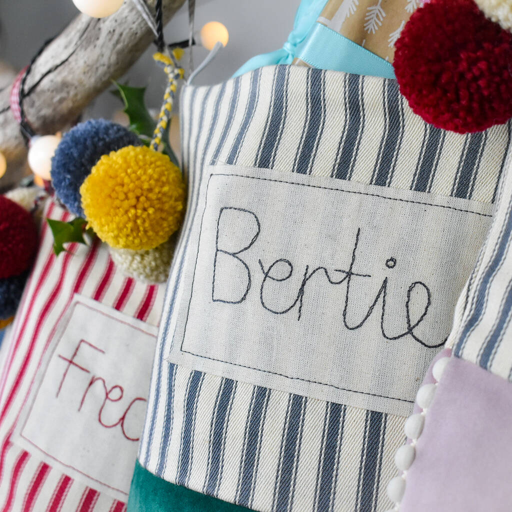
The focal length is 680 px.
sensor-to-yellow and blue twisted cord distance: 40.4 centimetres
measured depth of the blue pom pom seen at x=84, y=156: 38.0 centimetres
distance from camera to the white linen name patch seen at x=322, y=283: 32.5 centimetres
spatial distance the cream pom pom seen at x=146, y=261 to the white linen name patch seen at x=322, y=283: 11.4 centimetres
